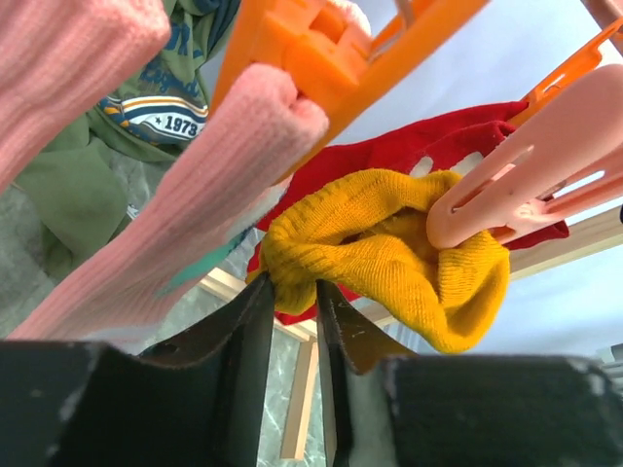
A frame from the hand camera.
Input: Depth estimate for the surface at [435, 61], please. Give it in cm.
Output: 42.7
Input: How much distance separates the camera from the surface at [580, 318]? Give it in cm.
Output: 58.1
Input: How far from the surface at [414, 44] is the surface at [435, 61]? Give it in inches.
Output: 16.5
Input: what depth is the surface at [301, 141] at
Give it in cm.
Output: 6.6
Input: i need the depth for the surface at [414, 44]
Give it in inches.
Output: 2.4
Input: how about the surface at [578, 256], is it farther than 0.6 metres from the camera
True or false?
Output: false
